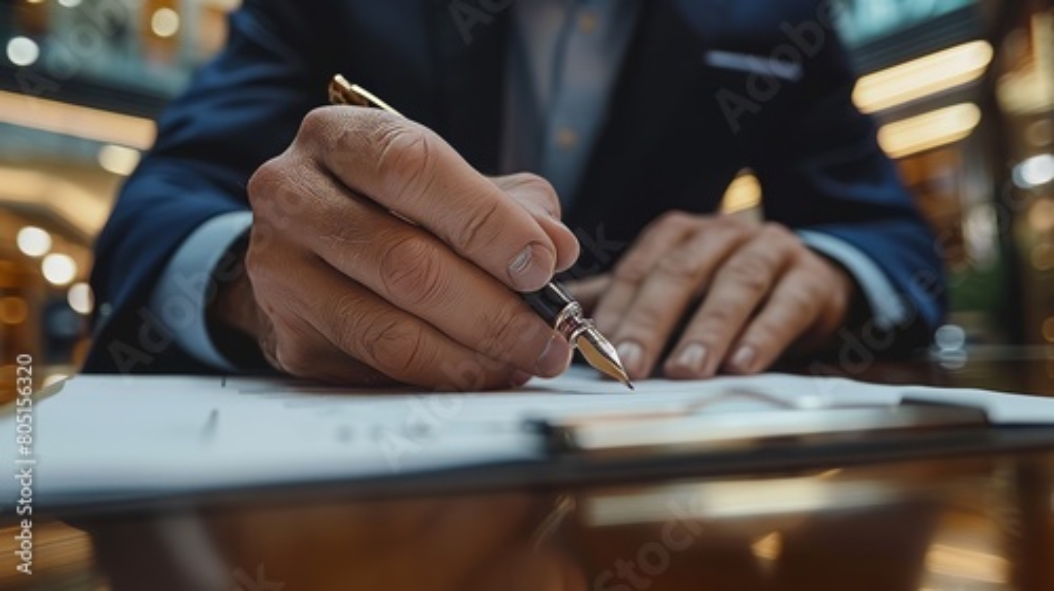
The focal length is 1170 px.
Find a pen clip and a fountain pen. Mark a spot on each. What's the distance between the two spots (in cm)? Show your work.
Pen clip: at (355, 96), depth: about 36.2 cm
Fountain pen: at (540, 298), depth: about 34.8 cm
Difference in the image plane: about 8.4 cm
Depth difference = 36.2 - 34.8 = 1.4 cm
Distance = sqrt(difference in the image plane^2 + depth difference^2) = sqrt(8.4^2 + 1.4^2) = 8.5 cm
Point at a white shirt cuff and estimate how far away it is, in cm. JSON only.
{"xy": [197, 283], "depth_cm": 44.9}
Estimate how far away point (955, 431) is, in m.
0.30
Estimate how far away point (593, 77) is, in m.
0.57
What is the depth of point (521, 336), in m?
0.35
